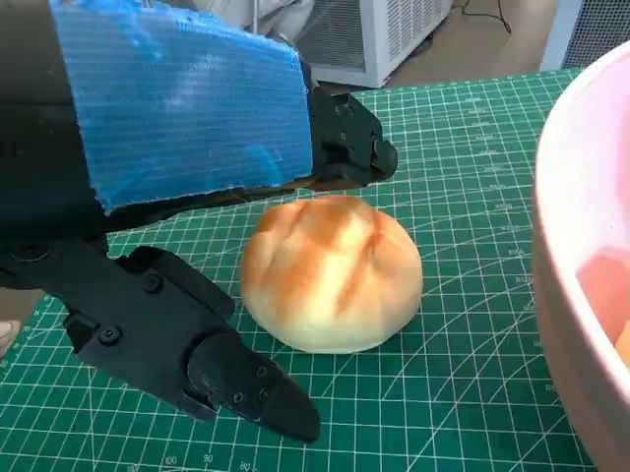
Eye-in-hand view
- For the bun at (330,270) and the point at (35,382), which is farther from the camera?
- The point at (35,382).
- What is the Euclidean distance between the point at (44,442) and the point at (324,311)? Report lengths in cm. Round it.
- Approximately 14 cm.
- Check if the point at (114,248) is closer to camera than the point at (464,244). Answer yes or no.
- No.
- What distance separates the bun at (330,270) from the point at (464,244)? Report lengths in cm. Round it.
- Approximately 8 cm.
